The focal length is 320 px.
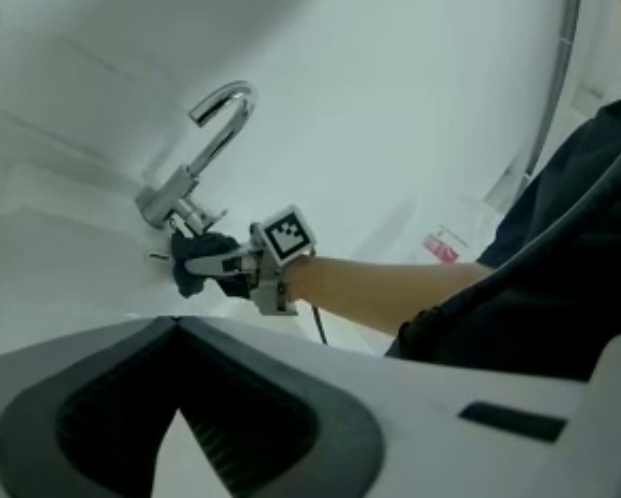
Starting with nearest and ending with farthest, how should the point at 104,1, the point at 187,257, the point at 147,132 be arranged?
the point at 104,1 < the point at 147,132 < the point at 187,257

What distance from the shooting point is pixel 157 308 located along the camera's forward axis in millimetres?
481

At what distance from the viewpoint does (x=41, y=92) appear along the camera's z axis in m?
0.26

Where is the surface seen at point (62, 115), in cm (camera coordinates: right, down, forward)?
(-30.7, -16.3, 29.6)

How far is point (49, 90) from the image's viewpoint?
261mm

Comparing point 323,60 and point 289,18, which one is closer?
point 289,18

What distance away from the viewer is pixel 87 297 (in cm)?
36.3

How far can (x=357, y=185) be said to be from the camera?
0.95 meters

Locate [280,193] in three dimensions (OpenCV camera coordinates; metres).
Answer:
(-0.064, -0.123, 0.737)

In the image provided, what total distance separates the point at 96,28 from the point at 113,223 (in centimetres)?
27.7

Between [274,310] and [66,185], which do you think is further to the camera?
[274,310]

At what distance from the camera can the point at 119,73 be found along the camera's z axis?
31.1 centimetres

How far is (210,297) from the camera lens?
62.2 cm

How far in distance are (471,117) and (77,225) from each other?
134.7cm

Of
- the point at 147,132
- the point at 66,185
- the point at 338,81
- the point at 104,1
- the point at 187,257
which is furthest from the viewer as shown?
the point at 338,81

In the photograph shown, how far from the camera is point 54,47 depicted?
0.23 metres

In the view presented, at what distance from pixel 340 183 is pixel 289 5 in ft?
1.69

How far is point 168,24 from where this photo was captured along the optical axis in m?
0.31

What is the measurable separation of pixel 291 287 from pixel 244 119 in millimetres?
255

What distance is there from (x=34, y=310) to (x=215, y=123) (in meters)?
0.39

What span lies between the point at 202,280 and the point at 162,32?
38.1cm

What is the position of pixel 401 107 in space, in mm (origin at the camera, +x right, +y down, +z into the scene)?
(253, -348, 818)
